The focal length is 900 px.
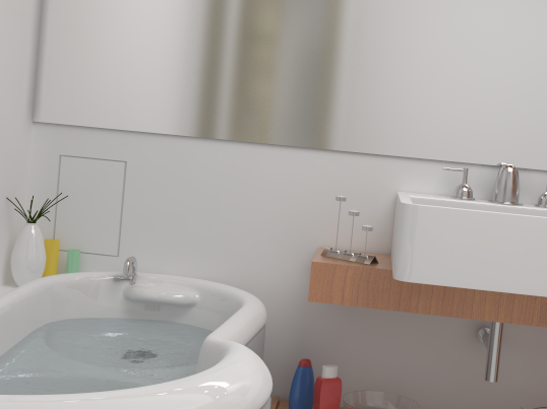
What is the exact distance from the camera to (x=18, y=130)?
3.04 m

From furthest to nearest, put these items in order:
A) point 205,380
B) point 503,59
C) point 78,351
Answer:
point 503,59, point 78,351, point 205,380

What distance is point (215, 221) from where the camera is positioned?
3108 mm

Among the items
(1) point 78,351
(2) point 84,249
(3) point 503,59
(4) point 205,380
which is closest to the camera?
(4) point 205,380

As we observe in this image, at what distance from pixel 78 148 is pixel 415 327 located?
1310 millimetres

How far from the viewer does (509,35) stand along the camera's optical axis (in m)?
2.94

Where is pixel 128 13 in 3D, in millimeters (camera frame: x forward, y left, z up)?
(3082, 495, 654)

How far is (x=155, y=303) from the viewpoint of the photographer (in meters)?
3.02

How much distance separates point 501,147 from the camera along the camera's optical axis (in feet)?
9.74

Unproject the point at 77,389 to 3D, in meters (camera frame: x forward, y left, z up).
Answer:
(2.17, 0.46, -0.44)

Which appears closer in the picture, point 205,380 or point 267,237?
point 205,380

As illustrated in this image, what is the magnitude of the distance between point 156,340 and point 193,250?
0.49 metres

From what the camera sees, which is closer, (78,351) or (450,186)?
(78,351)

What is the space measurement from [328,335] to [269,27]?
3.50 ft

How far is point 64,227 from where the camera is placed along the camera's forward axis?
3.17 meters

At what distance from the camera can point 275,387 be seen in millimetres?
3126

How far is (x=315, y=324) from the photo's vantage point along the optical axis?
3.09m

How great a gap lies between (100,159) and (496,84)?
138 cm

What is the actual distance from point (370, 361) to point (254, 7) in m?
1.27

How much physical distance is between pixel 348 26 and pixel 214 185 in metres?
0.70

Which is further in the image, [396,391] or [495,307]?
[396,391]

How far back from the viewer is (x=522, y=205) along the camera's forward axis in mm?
2883

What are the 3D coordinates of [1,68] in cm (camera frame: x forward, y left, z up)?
(285, 85, 43)
